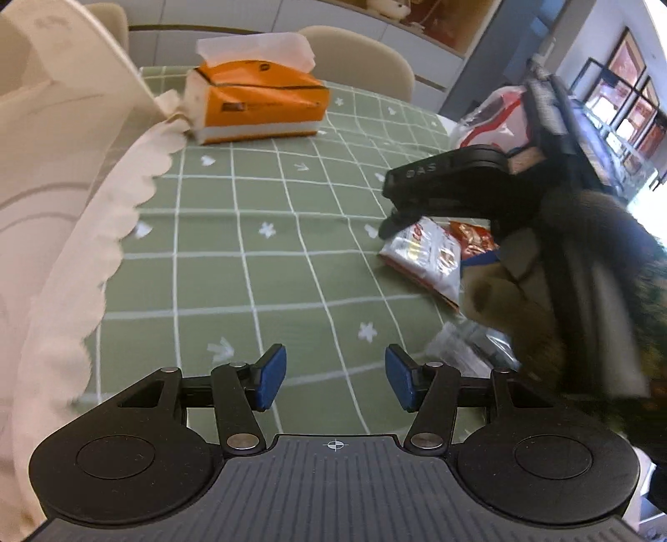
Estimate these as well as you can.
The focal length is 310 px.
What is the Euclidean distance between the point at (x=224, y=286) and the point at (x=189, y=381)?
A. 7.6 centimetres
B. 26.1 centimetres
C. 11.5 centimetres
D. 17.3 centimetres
C.

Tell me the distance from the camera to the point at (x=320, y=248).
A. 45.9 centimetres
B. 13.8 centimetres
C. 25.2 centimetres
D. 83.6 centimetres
C.

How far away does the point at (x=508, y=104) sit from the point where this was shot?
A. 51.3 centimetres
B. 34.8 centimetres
B.

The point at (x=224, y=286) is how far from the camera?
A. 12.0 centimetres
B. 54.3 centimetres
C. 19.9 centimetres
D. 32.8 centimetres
C.

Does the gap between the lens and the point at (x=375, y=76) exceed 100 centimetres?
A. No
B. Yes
A.

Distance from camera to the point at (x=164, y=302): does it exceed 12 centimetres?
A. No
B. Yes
B.

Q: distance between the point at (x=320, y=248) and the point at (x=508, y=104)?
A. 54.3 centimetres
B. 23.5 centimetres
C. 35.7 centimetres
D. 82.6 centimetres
C.

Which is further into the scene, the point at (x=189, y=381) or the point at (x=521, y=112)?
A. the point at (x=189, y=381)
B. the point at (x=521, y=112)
B.

